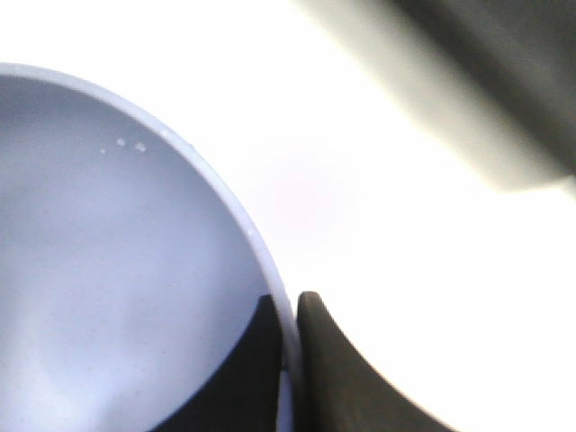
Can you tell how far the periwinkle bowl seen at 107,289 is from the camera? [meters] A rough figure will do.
about 0.15 m
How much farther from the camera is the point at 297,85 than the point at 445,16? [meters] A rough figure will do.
about 0.11 m
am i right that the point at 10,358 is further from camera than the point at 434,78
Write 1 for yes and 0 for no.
0
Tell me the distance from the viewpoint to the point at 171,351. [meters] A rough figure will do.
about 0.15 m
